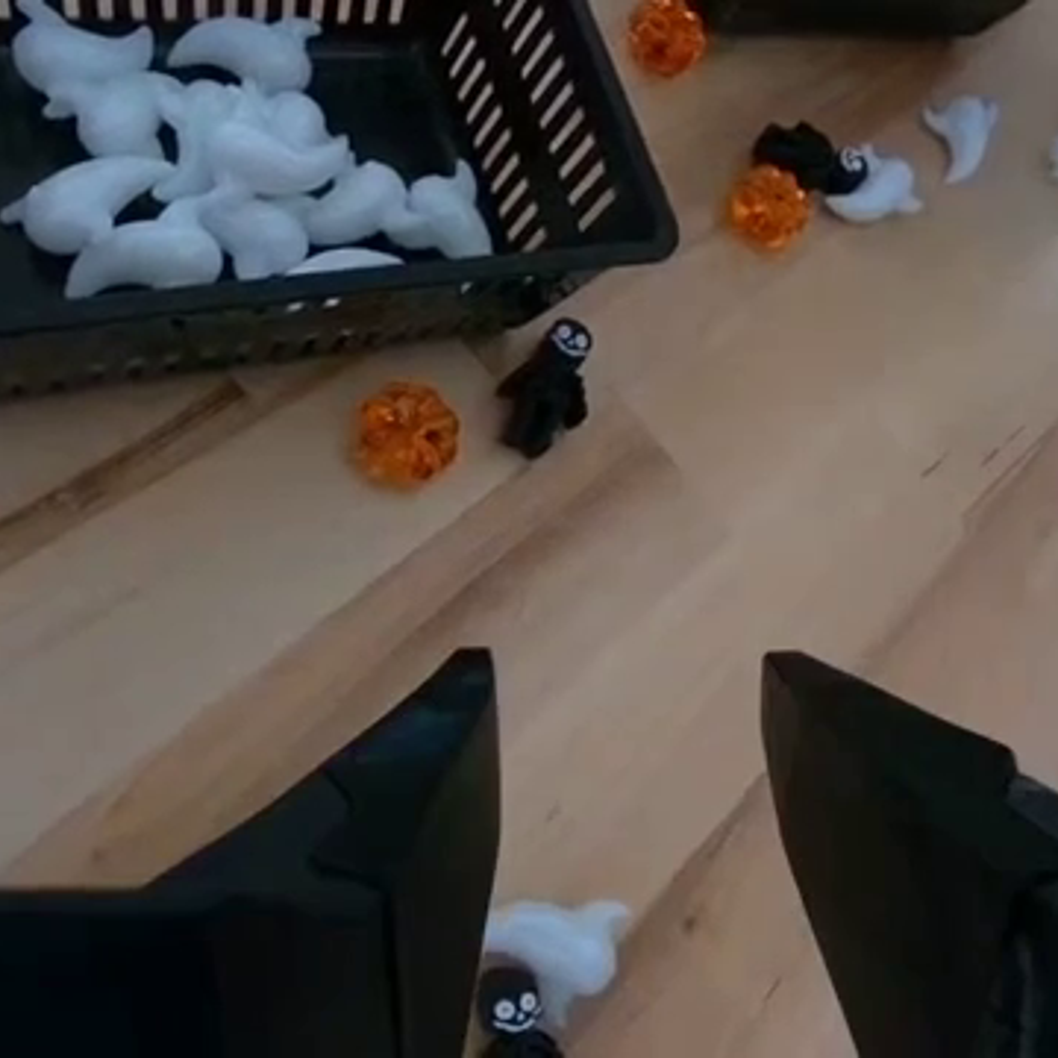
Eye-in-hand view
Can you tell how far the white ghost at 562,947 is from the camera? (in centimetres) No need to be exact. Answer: Roughly 19 centimeters.
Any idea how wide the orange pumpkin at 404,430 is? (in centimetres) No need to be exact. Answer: Roughly 2 centimeters.
